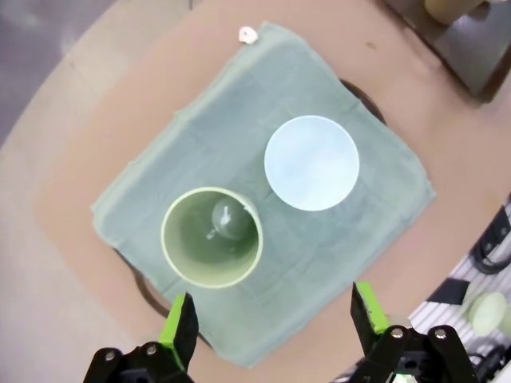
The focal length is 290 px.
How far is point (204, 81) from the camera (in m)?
0.39
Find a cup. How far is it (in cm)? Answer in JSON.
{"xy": [211, 230], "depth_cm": 39.0}
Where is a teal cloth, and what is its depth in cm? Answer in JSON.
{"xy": [277, 80], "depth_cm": 38.2}
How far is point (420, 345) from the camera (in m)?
0.09
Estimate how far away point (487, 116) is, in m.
0.38
